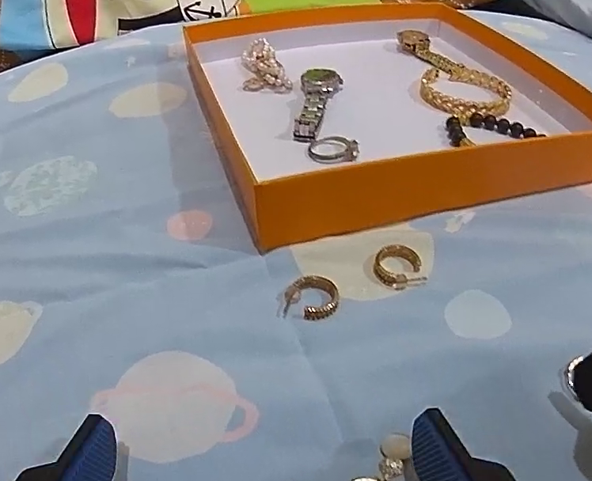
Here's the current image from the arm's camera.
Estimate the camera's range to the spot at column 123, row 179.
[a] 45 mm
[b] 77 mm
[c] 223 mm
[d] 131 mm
c
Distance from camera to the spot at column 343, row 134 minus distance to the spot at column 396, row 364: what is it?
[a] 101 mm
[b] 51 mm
a
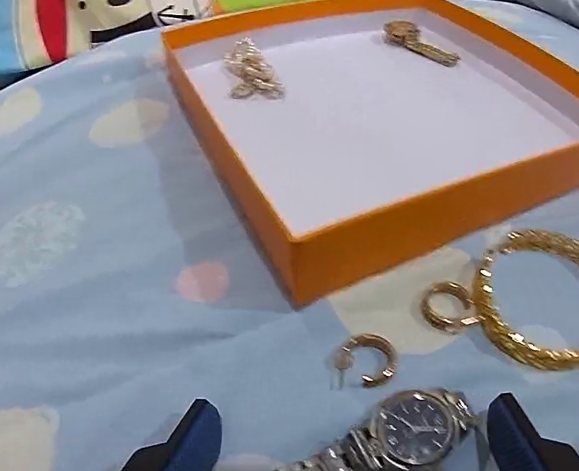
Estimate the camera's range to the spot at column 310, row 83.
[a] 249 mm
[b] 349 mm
a
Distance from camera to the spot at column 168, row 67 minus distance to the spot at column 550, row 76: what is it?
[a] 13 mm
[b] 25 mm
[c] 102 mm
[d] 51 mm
d
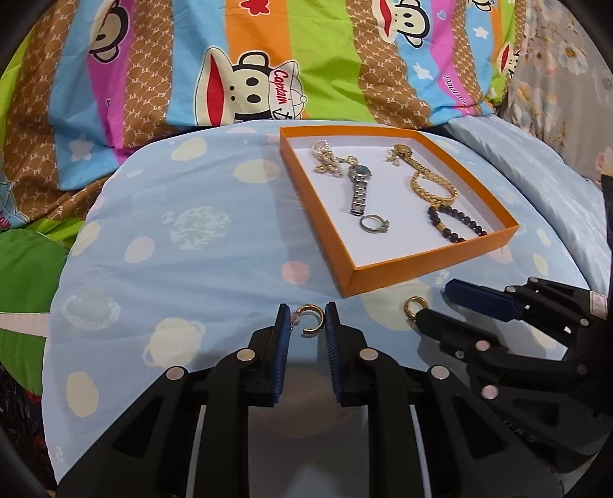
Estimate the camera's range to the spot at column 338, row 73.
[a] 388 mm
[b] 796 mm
a
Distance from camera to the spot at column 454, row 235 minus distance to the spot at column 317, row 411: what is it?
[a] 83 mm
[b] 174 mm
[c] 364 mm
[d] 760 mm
a
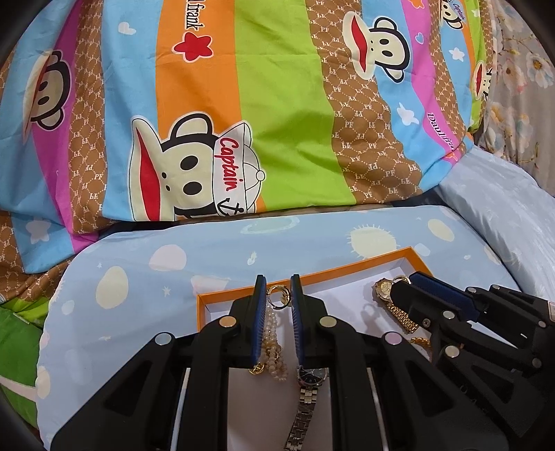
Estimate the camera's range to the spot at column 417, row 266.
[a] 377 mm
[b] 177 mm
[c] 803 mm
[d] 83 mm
b
